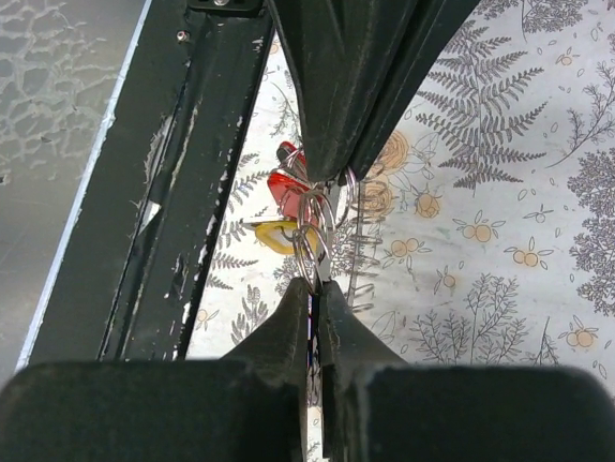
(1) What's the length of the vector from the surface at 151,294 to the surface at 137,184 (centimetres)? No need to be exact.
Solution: 9 cm
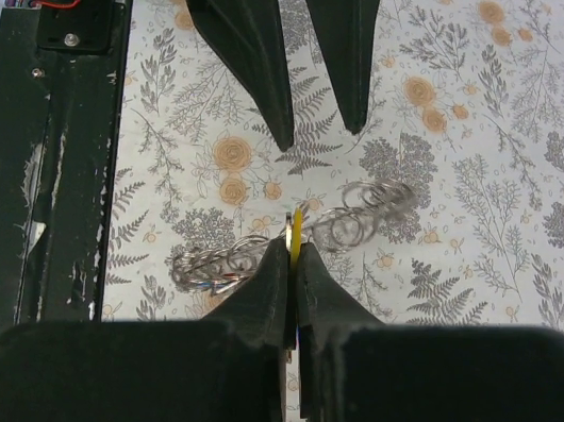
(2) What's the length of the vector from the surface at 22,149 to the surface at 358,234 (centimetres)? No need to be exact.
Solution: 34 cm
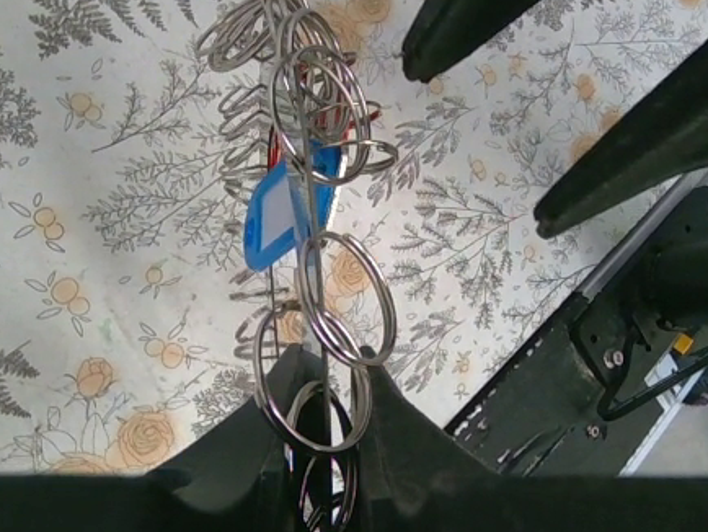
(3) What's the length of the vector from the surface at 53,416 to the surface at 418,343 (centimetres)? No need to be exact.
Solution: 21 cm
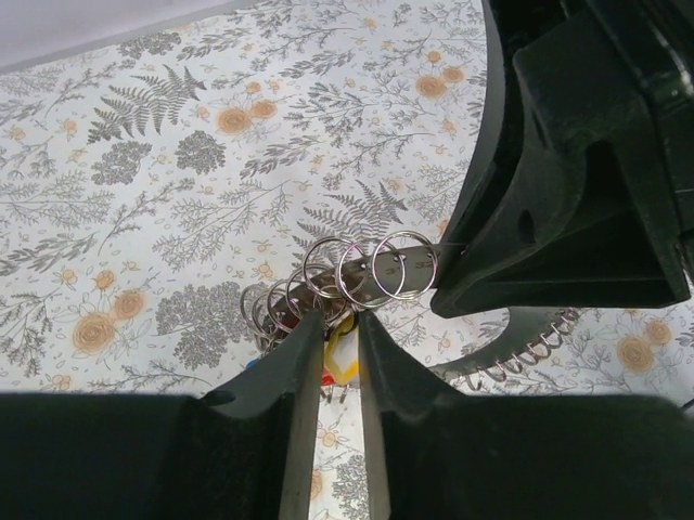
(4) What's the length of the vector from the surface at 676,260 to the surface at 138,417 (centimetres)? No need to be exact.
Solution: 11 cm
